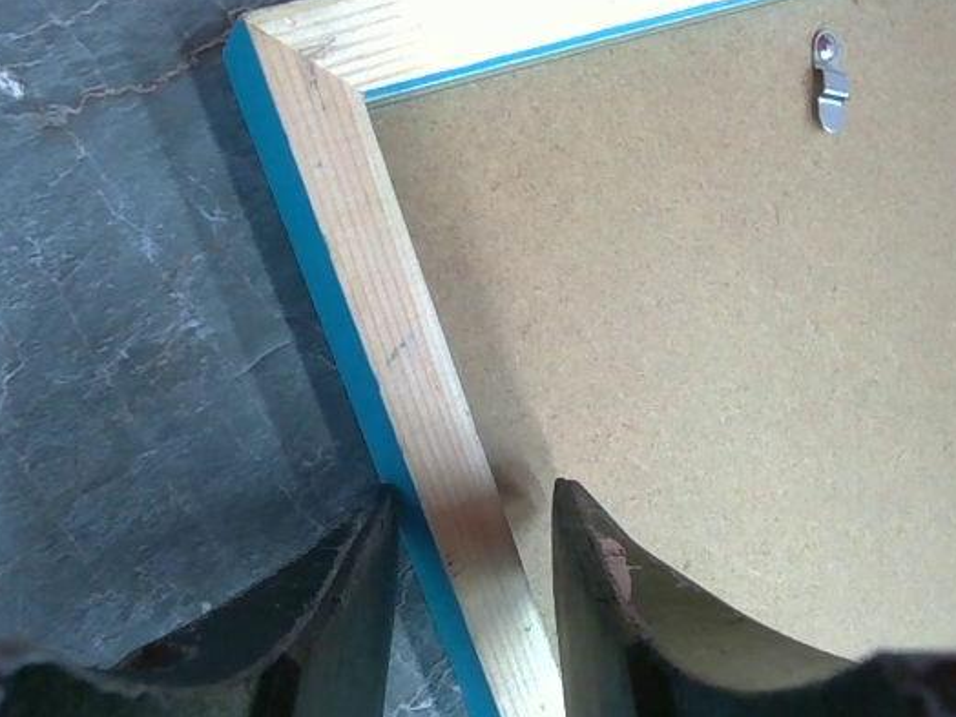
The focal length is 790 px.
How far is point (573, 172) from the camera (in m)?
0.154
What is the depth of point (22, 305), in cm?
12.4
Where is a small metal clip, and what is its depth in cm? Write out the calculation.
Pixel: (825, 42)
Endpoints: (825, 29), (837, 132)
Size in pixels = √((837 − 825)² + (132 − 29)²) = 104 px
Actual size ≈ 2.3 cm
Distance from the camera = focal length × actual size ÷ size in pixels = 790 × 2.3 ÷ 104 = 17.5 cm
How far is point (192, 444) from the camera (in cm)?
13.7
